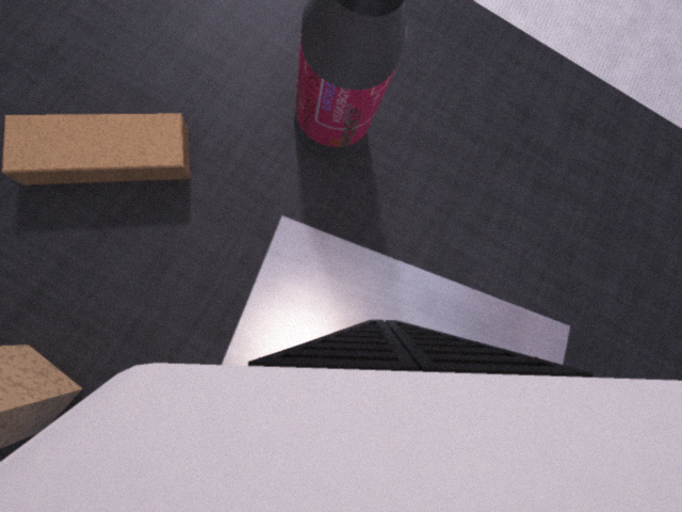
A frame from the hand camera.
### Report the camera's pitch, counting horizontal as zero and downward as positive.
76 deg.

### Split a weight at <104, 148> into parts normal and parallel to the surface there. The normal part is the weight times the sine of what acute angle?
90 deg.

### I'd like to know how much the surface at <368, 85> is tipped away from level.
90 deg.

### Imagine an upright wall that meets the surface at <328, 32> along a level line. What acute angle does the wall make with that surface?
21 deg.

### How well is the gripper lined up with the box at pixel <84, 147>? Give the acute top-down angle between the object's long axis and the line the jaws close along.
8 deg.

